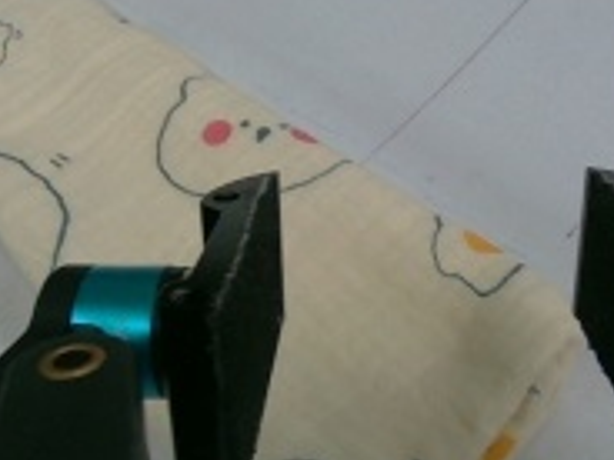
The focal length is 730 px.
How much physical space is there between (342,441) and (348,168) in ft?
0.22

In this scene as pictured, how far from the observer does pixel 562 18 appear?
0.20 m

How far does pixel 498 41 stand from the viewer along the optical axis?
201mm

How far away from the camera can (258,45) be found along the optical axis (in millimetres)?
225

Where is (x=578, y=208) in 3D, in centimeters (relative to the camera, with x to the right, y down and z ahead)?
(6.5, -0.5, 16.8)

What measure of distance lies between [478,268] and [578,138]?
5.5cm

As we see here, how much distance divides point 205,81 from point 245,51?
37 mm

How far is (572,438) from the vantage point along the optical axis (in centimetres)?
14.3

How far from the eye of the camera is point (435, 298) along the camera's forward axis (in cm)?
14.6

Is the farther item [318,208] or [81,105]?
[81,105]

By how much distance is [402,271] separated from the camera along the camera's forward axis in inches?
5.94

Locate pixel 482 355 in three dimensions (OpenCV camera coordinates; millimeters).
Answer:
(33, 23, 134)

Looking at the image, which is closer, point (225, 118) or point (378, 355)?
point (378, 355)

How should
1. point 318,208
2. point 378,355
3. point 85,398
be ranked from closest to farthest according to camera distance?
point 85,398
point 378,355
point 318,208

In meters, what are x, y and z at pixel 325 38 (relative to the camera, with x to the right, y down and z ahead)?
(0.006, -0.059, 0.219)

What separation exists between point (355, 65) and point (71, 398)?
16.4 cm

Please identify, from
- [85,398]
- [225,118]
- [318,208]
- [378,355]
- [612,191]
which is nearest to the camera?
[85,398]

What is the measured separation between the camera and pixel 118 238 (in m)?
0.17

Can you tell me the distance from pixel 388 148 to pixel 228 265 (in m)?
0.12

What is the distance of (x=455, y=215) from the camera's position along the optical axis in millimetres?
176

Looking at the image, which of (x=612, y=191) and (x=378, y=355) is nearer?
(x=612, y=191)

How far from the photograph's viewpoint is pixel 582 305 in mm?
105

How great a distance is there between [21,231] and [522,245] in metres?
0.12
